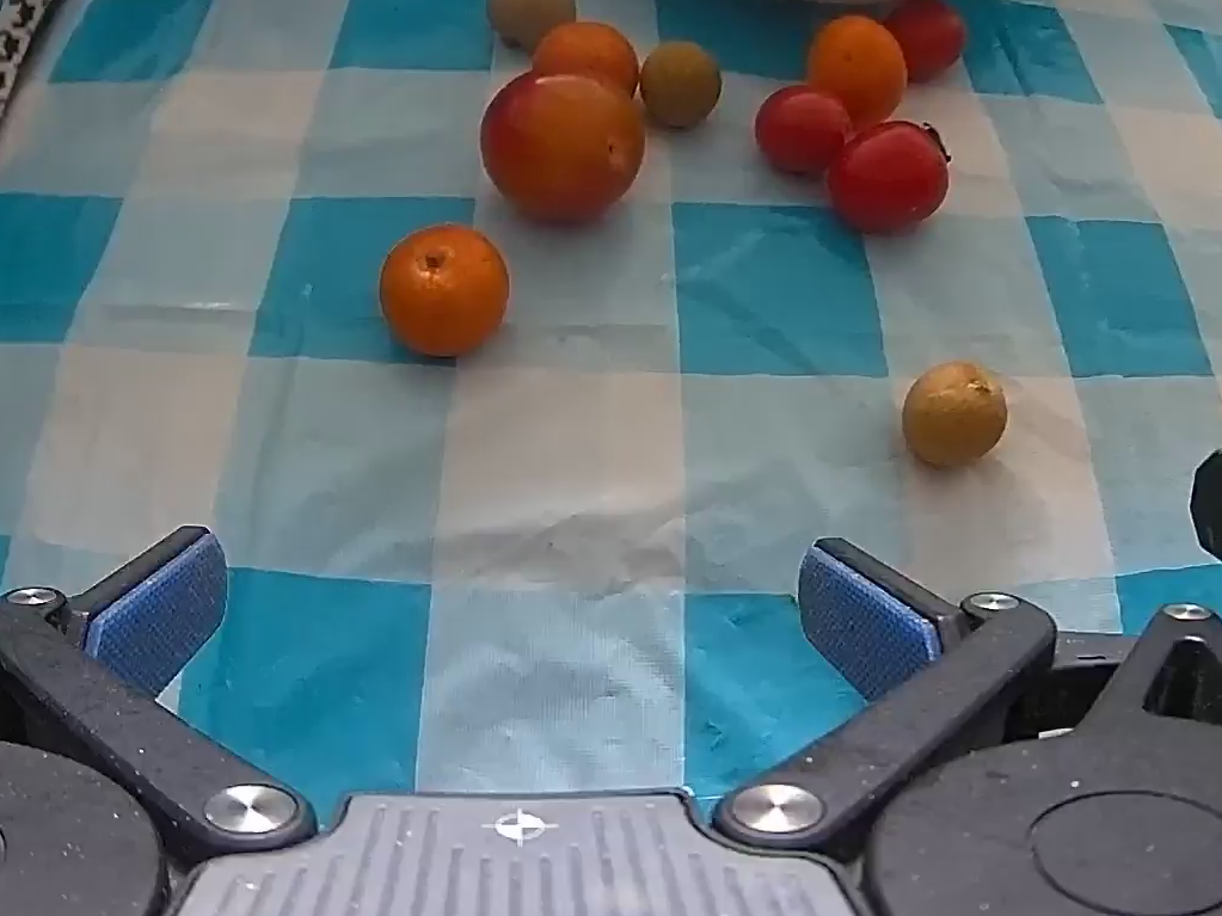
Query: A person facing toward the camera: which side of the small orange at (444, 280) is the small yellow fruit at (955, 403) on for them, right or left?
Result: left
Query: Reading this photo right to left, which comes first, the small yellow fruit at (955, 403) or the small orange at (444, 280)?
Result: the small yellow fruit
